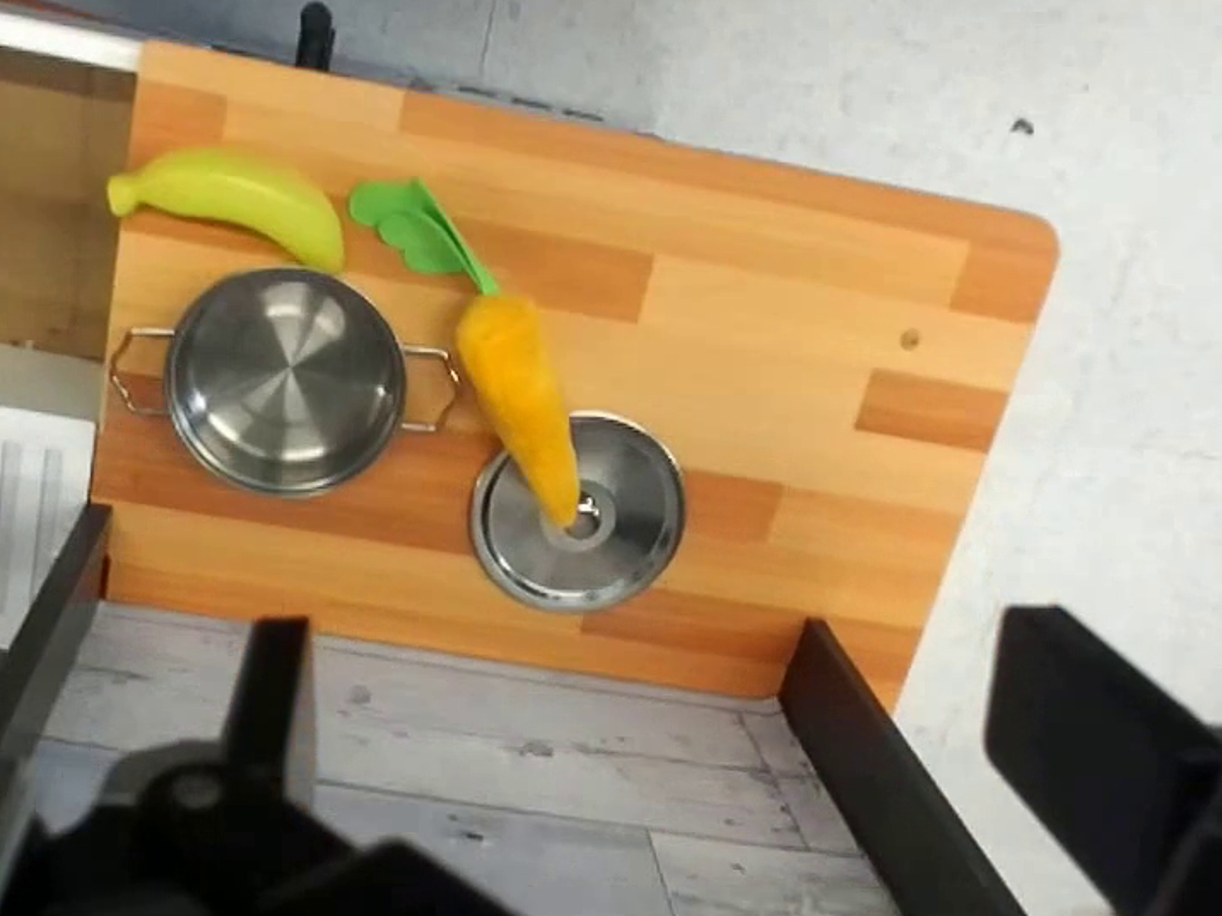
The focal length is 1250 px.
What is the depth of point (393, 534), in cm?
58.7
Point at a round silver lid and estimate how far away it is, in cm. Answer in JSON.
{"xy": [626, 503], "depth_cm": 58.5}
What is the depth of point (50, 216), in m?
0.63
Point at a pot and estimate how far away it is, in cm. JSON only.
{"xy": [287, 381], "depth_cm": 55.0}
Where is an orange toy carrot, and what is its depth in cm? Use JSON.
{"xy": [520, 390], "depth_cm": 53.0}
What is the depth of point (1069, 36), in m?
1.09
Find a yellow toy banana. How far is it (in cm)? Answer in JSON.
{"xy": [241, 200], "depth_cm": 50.9}
